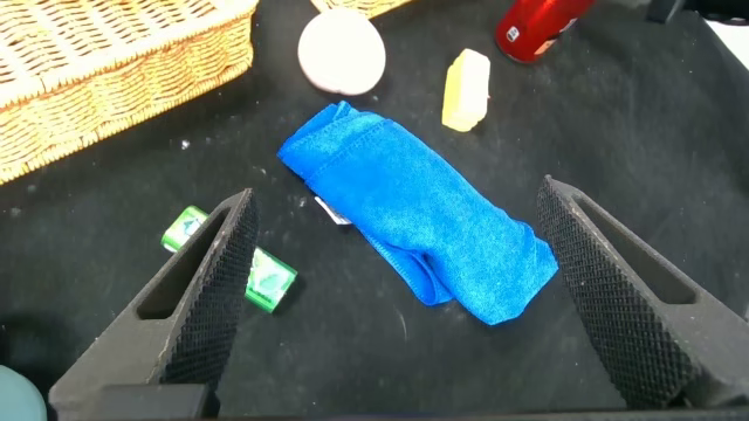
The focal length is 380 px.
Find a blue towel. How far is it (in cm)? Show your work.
Location: (466, 255)
Endpoints: (302, 126), (526, 304)
Span in the image = sqrt((526 - 302)^2 + (304 - 126)^2) = 286 px
Physical span: about 19.6 cm
Distance from the camera = focal length * physical span / span in the image = 380 * 19.6 / 286 = 26.0 cm
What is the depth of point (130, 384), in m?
0.060
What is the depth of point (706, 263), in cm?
38.5
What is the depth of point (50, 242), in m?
0.224
